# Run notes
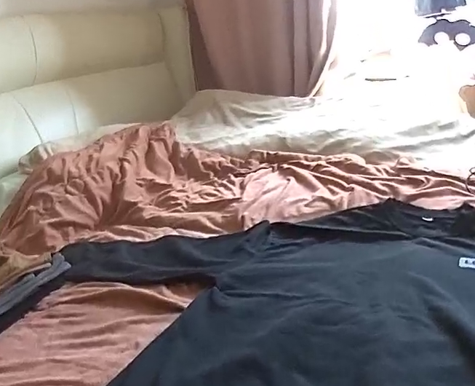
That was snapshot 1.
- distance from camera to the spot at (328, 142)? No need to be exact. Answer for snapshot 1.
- 0.98m
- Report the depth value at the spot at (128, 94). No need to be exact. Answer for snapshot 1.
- 1.58m
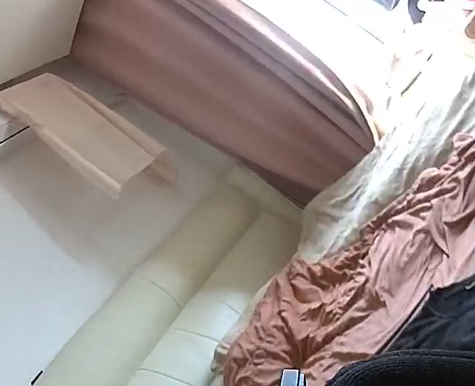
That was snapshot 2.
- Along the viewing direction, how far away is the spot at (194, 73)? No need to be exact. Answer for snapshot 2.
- 2.23m
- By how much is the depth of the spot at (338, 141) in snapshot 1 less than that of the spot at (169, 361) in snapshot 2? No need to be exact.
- 0.59m
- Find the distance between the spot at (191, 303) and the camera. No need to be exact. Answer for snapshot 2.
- 1.82m
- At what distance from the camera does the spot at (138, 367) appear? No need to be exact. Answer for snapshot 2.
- 1.54m
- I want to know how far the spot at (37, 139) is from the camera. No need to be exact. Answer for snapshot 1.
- 1.20m
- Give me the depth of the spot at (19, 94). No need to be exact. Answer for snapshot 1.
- 1.17m
